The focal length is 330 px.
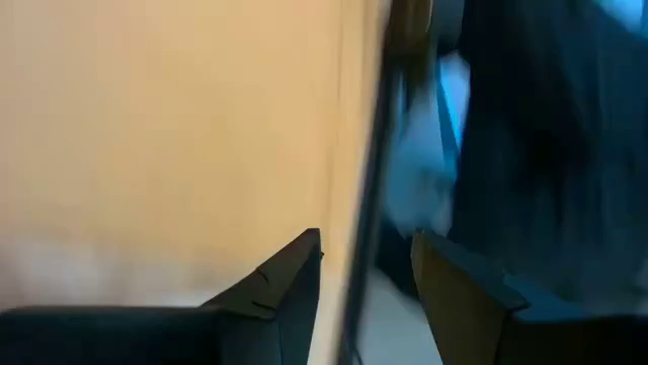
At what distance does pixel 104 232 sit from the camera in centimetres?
16.3

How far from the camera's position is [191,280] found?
17.9 centimetres

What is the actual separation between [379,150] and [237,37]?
0.376ft

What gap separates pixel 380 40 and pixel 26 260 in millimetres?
237

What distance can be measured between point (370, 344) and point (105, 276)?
16.6cm

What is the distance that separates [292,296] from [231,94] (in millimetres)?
151

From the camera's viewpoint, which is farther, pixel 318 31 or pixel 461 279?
pixel 318 31

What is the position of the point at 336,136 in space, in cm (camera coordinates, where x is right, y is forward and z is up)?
(0.6, 21.5, 3.2)

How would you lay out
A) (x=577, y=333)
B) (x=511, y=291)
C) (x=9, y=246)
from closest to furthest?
1. (x=577, y=333)
2. (x=511, y=291)
3. (x=9, y=246)

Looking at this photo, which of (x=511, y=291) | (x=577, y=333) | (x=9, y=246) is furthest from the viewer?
(x=9, y=246)

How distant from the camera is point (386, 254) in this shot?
0.229 metres

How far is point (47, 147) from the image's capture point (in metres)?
0.154

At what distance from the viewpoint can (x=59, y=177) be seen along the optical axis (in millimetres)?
156

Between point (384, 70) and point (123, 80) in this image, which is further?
point (384, 70)

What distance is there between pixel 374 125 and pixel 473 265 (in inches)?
6.41

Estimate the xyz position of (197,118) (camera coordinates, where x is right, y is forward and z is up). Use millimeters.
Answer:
(-72, 181, 37)

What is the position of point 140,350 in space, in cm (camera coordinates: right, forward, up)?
(-2.1, 3.6, -1.9)

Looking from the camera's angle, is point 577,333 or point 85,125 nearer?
point 577,333

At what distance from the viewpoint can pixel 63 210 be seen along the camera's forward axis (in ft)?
0.514

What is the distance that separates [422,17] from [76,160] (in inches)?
9.22

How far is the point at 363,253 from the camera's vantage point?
0.222m

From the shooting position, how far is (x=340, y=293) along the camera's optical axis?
0.706 ft

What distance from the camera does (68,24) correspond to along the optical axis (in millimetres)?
158
